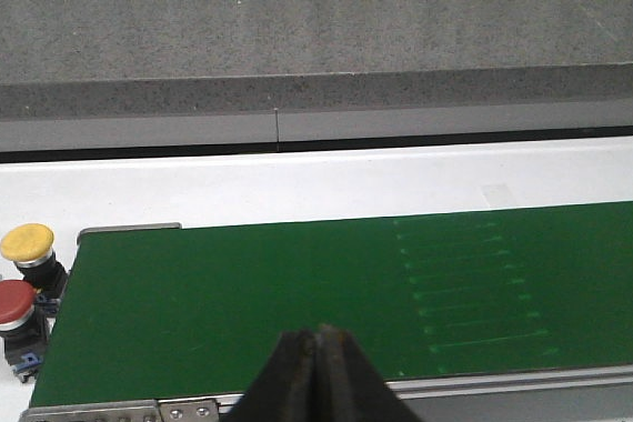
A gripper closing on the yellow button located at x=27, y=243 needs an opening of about 0.037 m.
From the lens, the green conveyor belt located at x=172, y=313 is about 0.370 m away.
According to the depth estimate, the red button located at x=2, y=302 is 0.369 m from the camera.
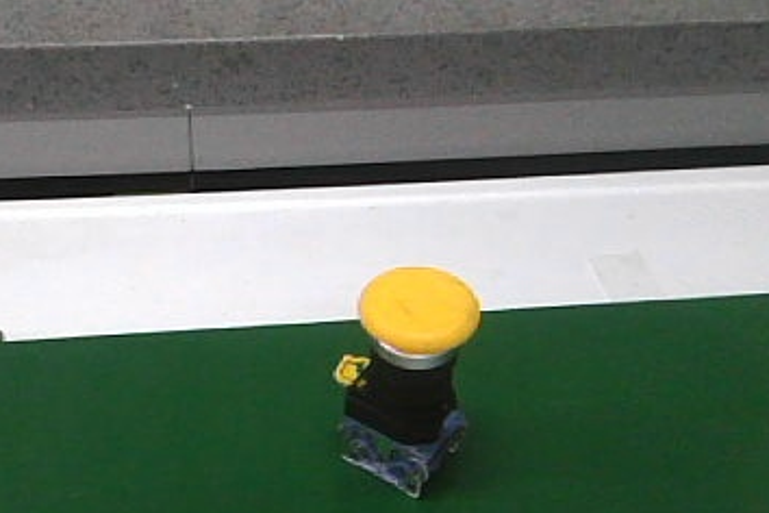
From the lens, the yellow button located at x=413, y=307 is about 0.331 m away.
